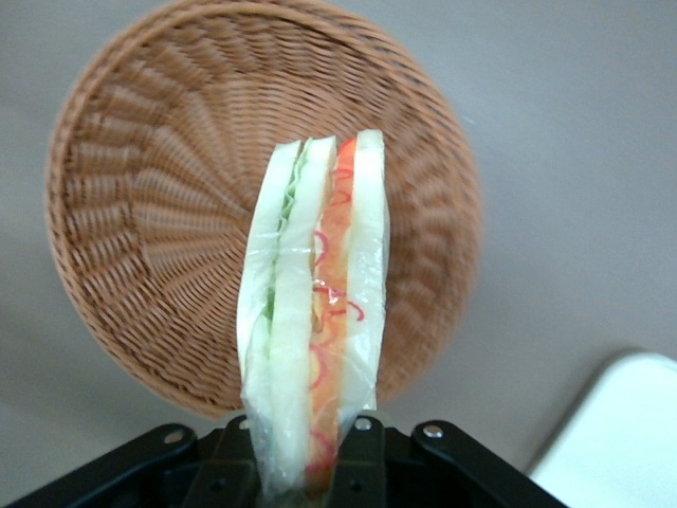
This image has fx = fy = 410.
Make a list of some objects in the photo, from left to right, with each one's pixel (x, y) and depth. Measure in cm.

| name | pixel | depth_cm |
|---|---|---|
| brown wicker basket | [162, 147] | 30.3 |
| white rectangular object | [618, 449] | 34.2 |

